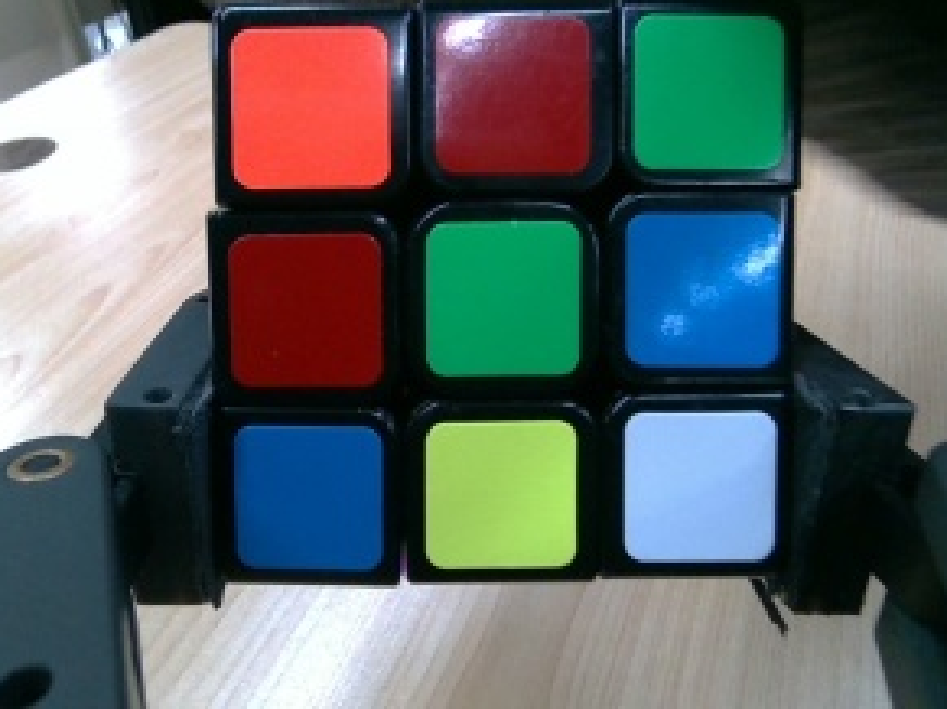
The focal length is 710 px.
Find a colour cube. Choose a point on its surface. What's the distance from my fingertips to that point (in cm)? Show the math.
Where the fingertips would meet: at (456, 365), depth ≈ 11.4 cm
Colour cube: at (509, 167), depth ≈ 7.5 cm
Ahead = object depth − fingertip depth = 7.5 − 11.4 = -3.9 cm
Right of the fingertips ≈ 0.2 cm
Down from the fingertips ≈ -2.3 cm
Distance = √(ahead² + right² + down²) = √((-3.9)² + 0.2² + (-2.3)²) = 4.5 cm
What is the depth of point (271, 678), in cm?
18.0
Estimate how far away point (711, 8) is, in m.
0.072
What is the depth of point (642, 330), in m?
0.076
